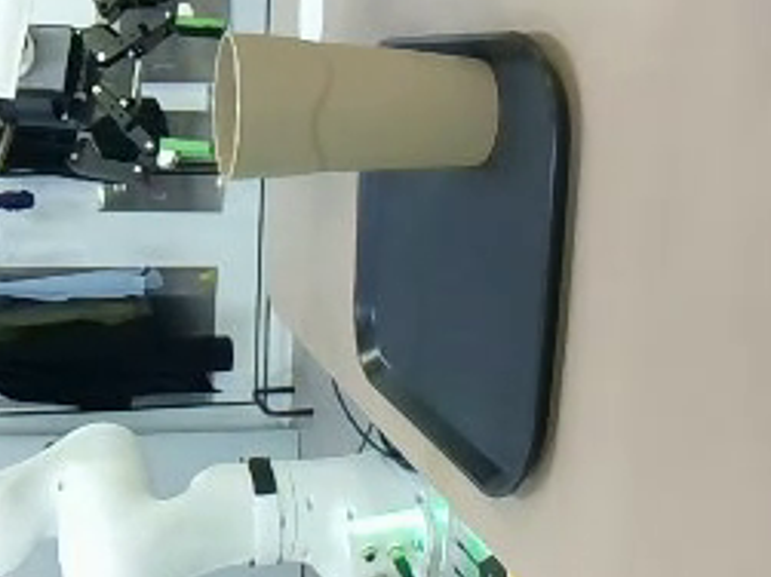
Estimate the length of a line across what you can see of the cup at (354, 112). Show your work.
Physical size ≈ 7.0 cm
Edge pixels: (354, 47), (354, 170)
Size in pixels = 170 - 47 = 123 px
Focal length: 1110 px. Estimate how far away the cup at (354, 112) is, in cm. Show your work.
Distance from the camera = focal length × physical size / size in pixels = 1110 × 7.0 / 123 = 63.2 cm
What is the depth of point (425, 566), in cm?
111.8
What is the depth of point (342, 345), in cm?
99.8
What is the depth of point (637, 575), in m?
0.490
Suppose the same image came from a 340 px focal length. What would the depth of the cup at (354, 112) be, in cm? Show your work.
Distance from the camera = focal length × physical size / size in pixels = 340 × 7.0 / 123 = 19.3 cm
